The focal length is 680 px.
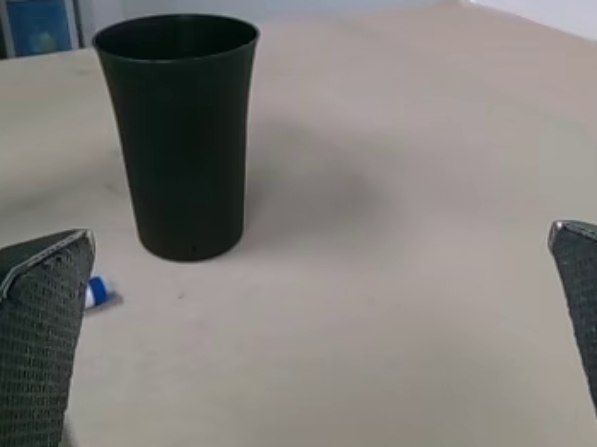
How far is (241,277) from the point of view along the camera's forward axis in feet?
1.118

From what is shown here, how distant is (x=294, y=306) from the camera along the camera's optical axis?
0.321 meters

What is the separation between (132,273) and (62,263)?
261 millimetres

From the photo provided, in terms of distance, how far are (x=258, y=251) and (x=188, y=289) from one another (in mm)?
48

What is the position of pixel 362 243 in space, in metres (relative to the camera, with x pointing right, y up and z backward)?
(0.034, -0.011, -0.369)

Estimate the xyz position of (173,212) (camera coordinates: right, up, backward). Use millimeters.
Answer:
(-63, 6, -340)

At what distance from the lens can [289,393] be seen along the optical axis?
0.271 m

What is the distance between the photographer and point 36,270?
7.9cm

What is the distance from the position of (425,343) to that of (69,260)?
0.226 metres

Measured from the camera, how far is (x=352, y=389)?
27.3cm

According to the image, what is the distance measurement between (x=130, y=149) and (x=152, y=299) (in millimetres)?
75

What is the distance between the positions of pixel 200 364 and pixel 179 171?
3.78 inches

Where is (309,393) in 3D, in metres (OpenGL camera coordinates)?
(0.004, -0.068, -0.271)

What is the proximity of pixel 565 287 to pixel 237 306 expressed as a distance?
0.232 metres

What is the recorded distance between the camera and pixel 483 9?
2.708 feet

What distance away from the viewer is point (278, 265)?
35.0 cm

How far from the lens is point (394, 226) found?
0.384 m

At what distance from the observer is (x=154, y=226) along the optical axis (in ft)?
1.140
